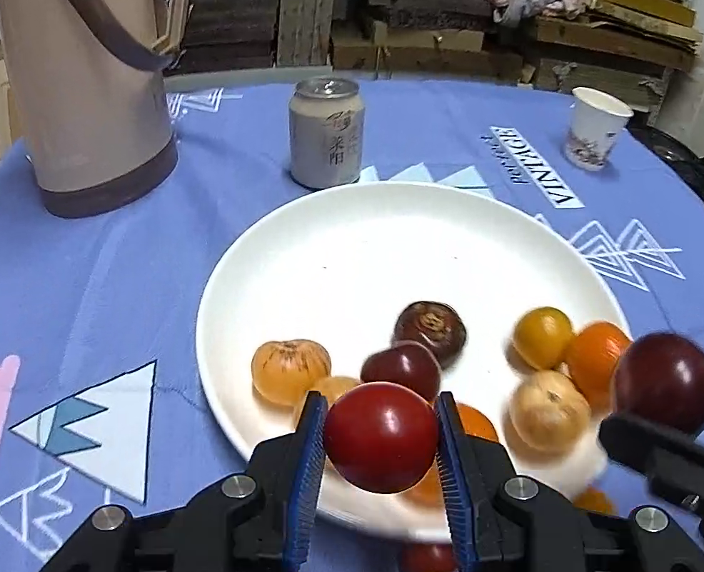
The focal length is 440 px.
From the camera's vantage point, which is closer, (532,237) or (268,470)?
(268,470)

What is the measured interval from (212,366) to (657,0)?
1.715 metres

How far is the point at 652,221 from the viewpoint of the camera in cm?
38.6

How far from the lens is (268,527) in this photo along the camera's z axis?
2.80 inches

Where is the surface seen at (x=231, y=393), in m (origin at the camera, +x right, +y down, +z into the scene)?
(-0.061, 0.053, 0.210)

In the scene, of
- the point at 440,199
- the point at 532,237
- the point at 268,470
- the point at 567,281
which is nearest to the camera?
the point at 268,470

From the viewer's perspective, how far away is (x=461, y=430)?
3.84 inches

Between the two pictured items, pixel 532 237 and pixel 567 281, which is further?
pixel 532 237

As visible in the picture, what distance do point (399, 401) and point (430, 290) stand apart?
19.5 cm

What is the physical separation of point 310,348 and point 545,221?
26.7cm

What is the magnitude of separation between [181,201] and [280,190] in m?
0.091

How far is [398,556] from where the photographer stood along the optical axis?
17.8 centimetres

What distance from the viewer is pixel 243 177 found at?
39.6 cm

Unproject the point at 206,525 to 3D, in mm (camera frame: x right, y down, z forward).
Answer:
(-27, 42, 67)

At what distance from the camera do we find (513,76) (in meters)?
1.272

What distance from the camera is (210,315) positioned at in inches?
9.20

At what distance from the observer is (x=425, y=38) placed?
118.9 cm

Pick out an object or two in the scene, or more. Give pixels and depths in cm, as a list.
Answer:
- red tomato (380, 436): 10.0 cm
- white plate (379, 243): 32.1 cm
